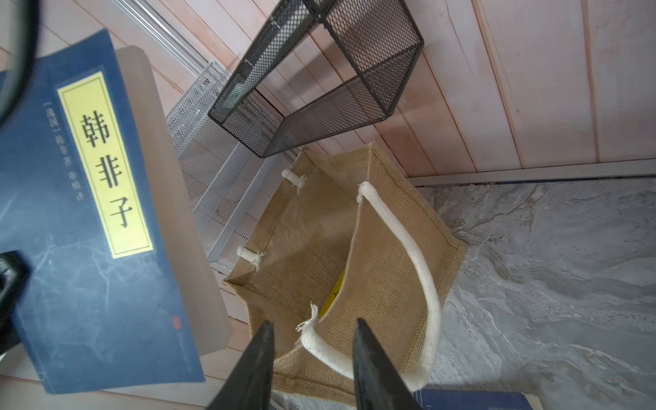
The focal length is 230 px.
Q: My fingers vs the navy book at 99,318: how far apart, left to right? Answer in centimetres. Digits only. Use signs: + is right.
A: -13
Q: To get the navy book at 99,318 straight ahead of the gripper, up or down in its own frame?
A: down
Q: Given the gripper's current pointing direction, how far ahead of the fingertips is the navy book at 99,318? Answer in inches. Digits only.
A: 1
